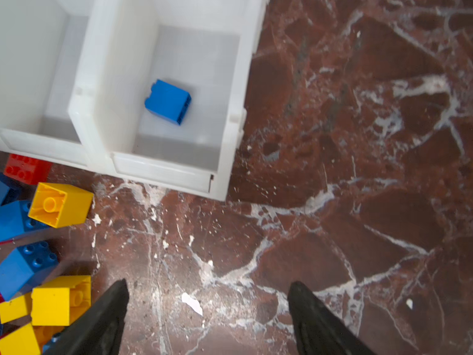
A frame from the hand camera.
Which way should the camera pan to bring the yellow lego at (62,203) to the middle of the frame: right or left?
Left.

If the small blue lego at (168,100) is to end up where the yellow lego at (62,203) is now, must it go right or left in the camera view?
Left.

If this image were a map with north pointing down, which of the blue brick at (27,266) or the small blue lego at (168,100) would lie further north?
The blue brick.

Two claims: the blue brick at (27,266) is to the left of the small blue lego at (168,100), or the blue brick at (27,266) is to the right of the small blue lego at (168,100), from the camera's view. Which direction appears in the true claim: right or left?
Left.

